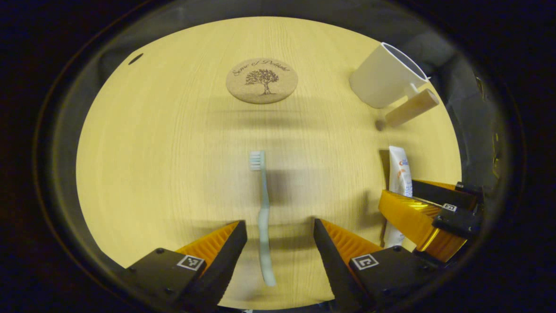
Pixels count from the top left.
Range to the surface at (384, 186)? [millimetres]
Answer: 172 mm
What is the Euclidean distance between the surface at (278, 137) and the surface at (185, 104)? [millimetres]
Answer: 136 mm
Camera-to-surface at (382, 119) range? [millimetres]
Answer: 195 mm
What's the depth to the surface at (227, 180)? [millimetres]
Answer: 153 mm
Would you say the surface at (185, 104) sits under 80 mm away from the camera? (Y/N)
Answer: N
